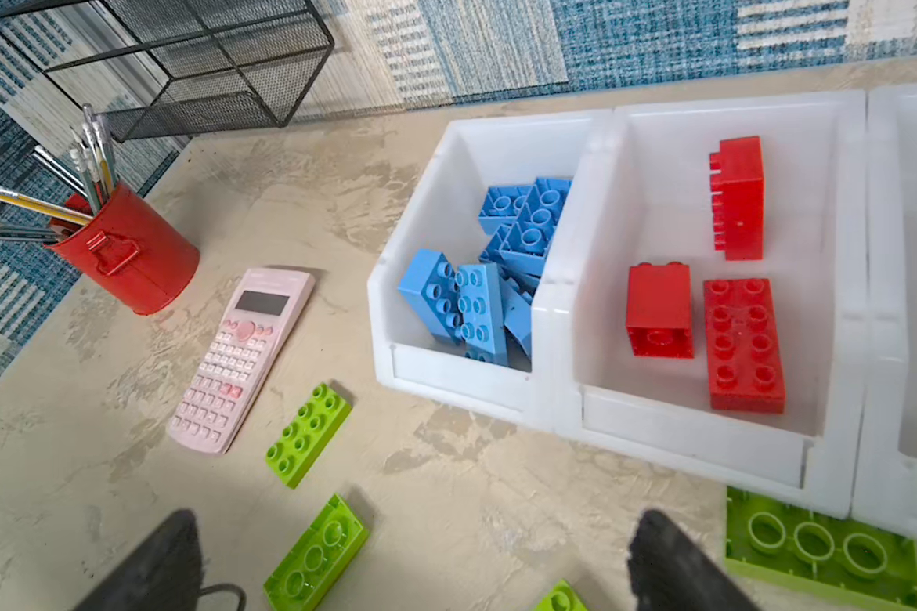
- To swap the places of the green brick at (835, 558) and the green lego at (313, 565), which way in the image must the green brick at (835, 558) move, right or left?
(A) left
(B) right
- A
- If this scene were split into depth-ordered layers for compositing, would the layer for the pink calculator sit above the layer for the red lego at (747, 386)?
(A) yes
(B) no
- B
- A helper must lay a rope straight from the camera to one object. Which requires the shortest rope, the pink calculator or the green brick at (835, 558)?
(A) the green brick
(B) the pink calculator
- A
- Which half of a mirrored copy of this photo contains the red lego at (747, 386), left or right?
(A) left
(B) right
- A
- If a pointer landed on the red lego at (747, 386) when it was meant for the pink calculator, which direction would correct it, right or left?
(A) right
(B) left
- B
- Moving sideways, through which edge could the green lego at (313, 565) leave the frame only after the longer trip: left or right?
(A) right
(B) left
- A
